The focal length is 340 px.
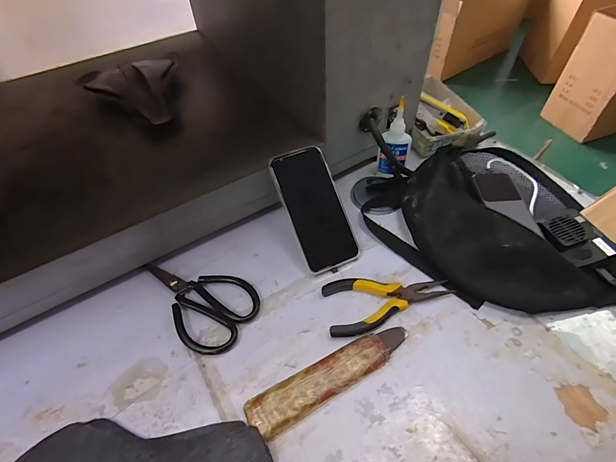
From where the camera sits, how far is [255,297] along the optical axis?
43.3cm

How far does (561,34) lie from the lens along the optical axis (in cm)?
192.6

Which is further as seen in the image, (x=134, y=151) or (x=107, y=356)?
(x=134, y=151)

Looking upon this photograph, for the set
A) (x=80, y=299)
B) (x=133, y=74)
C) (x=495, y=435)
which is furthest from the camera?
(x=133, y=74)

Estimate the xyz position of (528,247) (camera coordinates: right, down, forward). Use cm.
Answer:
(26.3, 2.0, 41.0)

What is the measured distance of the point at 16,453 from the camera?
333 mm

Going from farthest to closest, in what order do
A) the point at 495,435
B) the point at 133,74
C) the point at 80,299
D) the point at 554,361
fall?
the point at 133,74, the point at 80,299, the point at 554,361, the point at 495,435

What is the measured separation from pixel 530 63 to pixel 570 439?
2581 millimetres

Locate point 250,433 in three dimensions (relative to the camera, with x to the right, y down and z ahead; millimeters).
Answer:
(-56, 196, 332)

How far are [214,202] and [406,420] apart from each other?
0.344m

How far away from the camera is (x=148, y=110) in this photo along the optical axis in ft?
1.782

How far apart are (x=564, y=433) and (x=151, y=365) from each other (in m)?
0.433

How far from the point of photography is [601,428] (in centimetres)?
32.8

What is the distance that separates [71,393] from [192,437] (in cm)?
15.1

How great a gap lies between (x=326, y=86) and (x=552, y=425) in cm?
43.9

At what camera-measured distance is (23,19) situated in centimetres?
64.1

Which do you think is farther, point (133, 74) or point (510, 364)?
point (133, 74)

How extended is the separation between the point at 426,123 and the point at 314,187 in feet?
0.879

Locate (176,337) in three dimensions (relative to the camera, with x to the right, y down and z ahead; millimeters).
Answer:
(-158, 127, 409)

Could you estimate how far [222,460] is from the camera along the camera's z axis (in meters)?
0.317

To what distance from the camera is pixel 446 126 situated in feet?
1.973

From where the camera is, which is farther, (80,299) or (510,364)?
(80,299)

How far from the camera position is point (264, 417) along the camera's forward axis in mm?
335
